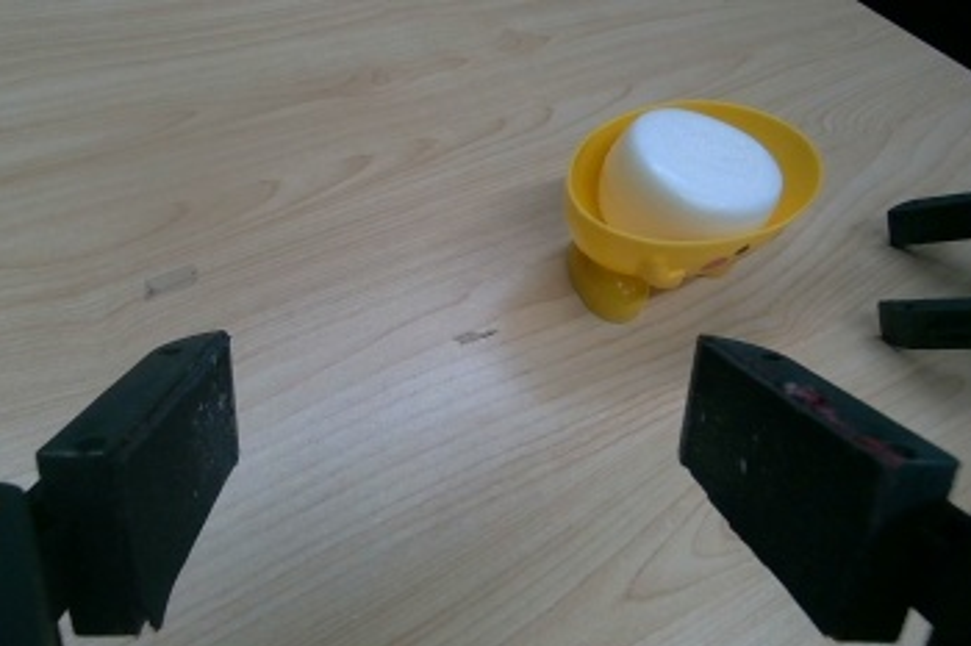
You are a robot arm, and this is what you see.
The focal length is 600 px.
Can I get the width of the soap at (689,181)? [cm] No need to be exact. 7
